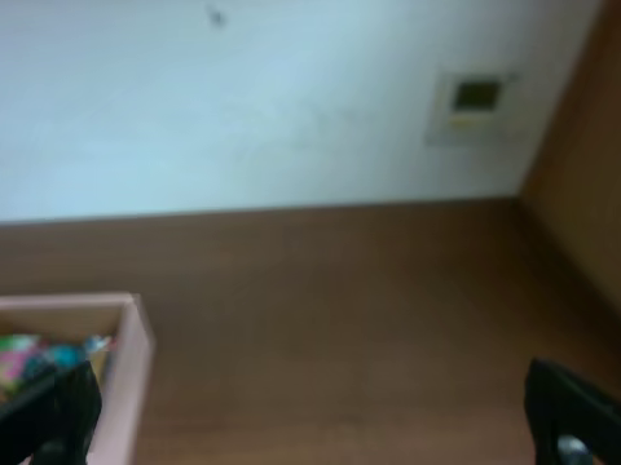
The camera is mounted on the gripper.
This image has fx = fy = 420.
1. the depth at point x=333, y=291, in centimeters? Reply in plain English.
Approximately 65.1 centimeters.
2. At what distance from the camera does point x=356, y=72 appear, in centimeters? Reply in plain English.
64.8 centimeters, roughly.
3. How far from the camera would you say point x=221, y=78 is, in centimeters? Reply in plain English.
I'd estimate 61.8 centimeters.
